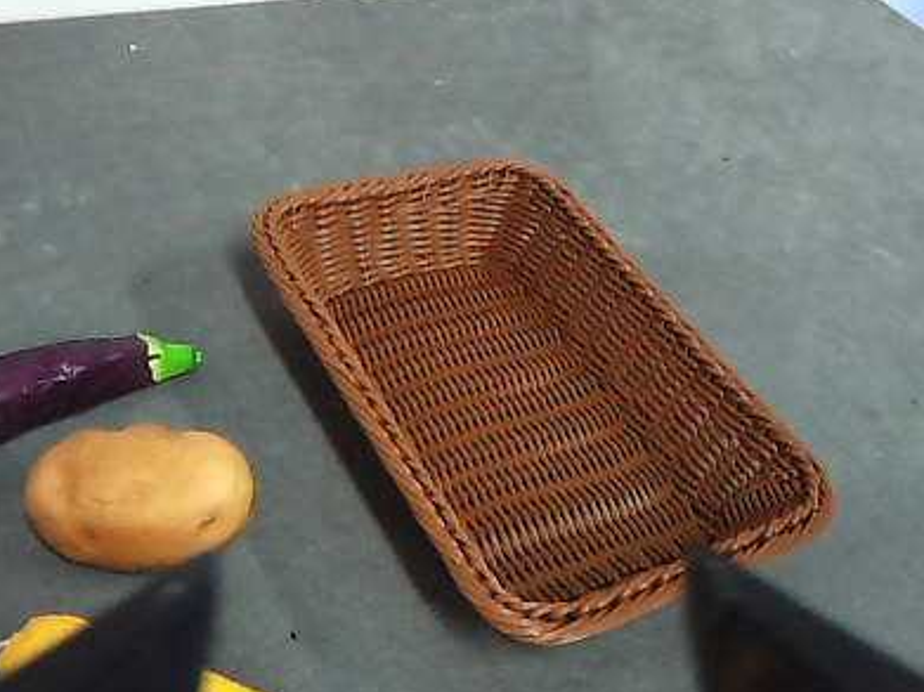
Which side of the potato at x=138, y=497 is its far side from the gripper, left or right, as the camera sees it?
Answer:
Left.
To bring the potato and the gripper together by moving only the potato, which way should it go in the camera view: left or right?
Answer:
Right.
